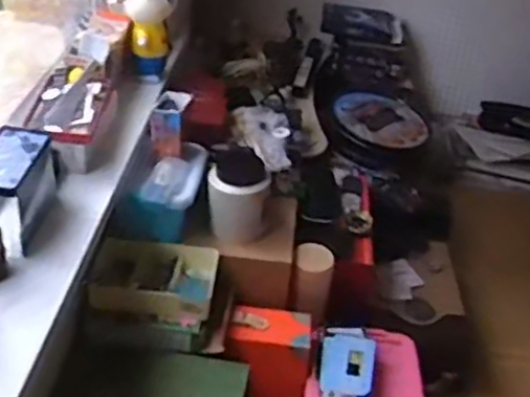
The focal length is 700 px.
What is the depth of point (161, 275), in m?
1.141
